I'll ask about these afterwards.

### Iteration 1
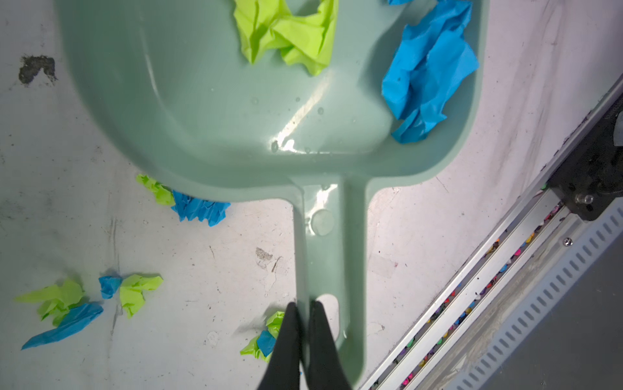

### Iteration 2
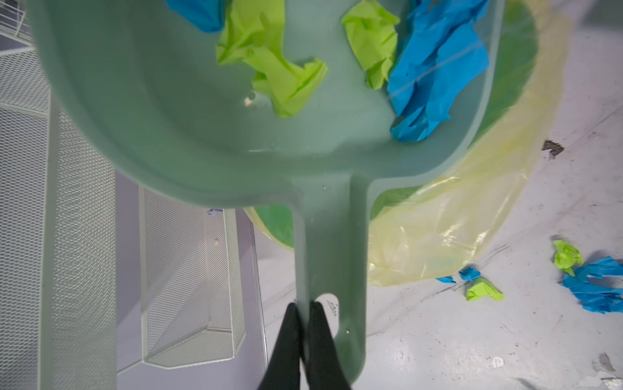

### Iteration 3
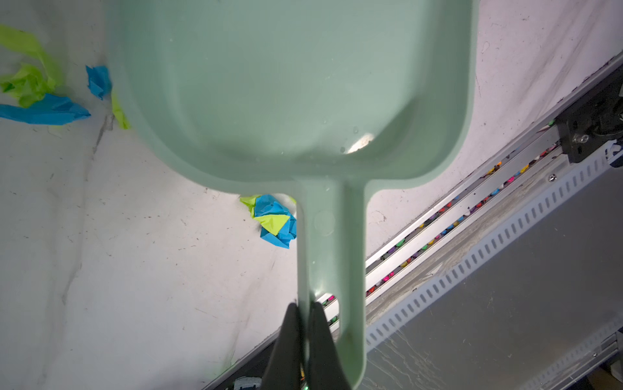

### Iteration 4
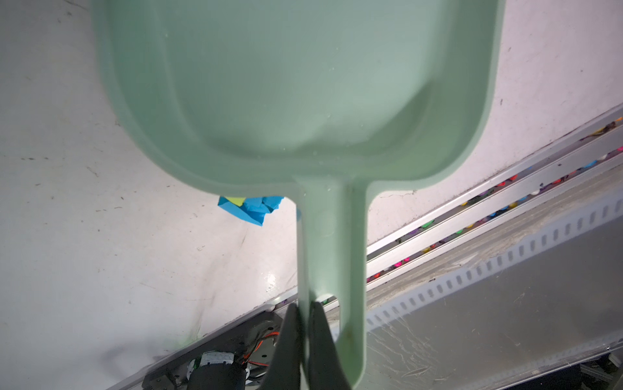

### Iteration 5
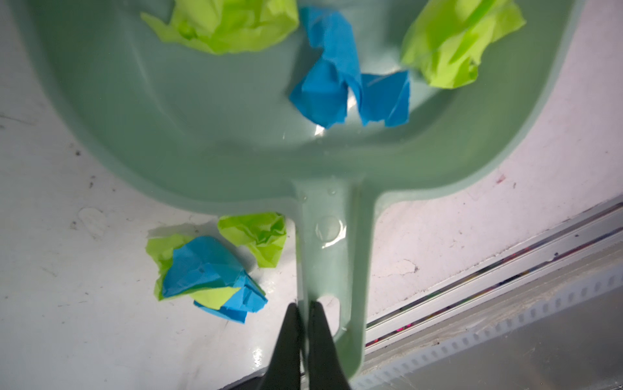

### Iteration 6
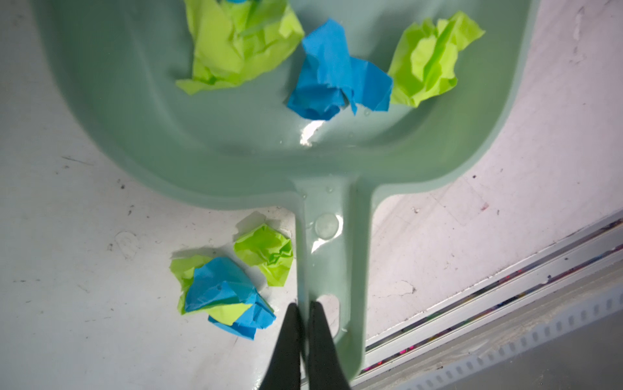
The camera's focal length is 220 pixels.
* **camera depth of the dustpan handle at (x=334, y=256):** 8.8 cm
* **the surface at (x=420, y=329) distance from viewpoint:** 19.4 cm
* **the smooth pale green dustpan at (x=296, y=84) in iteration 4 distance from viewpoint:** 10.6 cm
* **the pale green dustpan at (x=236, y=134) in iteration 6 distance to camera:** 9.7 cm
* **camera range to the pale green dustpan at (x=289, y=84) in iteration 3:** 10.6 cm
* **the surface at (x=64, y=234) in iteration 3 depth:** 20.3 cm
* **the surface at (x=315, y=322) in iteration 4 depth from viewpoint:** 7.9 cm
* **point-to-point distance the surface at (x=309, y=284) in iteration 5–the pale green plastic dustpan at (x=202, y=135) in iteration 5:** 7.0 cm
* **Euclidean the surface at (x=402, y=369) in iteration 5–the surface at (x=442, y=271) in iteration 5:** 15.4 cm
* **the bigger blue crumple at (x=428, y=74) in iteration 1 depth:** 9.2 cm
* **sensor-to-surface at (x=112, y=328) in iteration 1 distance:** 22.5 cm
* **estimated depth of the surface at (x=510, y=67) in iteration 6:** 7.9 cm
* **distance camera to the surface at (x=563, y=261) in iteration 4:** 24.5 cm
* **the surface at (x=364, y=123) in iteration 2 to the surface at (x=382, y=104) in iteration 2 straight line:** 1.2 cm
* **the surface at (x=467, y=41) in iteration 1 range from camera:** 9.4 cm
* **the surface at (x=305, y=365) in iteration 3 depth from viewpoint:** 7.4 cm
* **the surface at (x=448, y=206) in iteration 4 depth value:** 18.6 cm
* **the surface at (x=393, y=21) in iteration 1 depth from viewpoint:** 10.4 cm
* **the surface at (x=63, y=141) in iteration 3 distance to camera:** 18.1 cm
